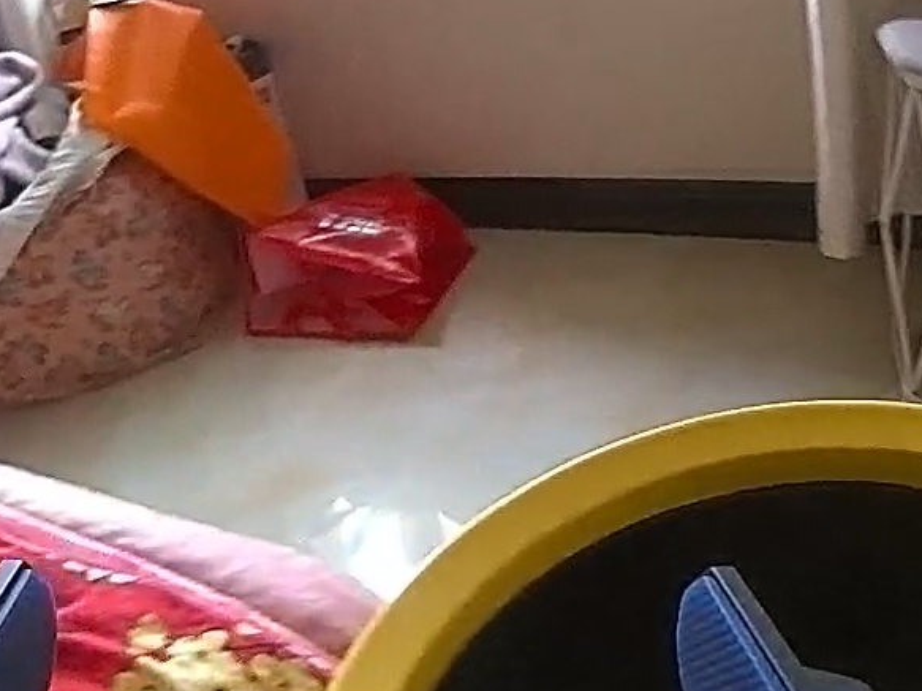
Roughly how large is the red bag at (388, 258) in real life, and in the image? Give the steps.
Actual size: about 35.0 cm
Edge pixels: (247, 255), (468, 260)
Apparent size = sqrt((468 - 247)^2 + (260 - 255)^2) = 221 px
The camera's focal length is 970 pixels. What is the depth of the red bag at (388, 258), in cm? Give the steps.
Distance = focal length * actual size / apparent size = 970 * 35.0 / 221 = 153.6 cm
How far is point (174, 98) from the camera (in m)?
1.448
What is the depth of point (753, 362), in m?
1.146
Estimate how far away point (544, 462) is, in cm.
111.5
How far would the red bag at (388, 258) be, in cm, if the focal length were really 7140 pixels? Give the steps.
Distance = focal length * actual size / apparent size = 7140 * 35.0 / 221 = 1130.8 cm
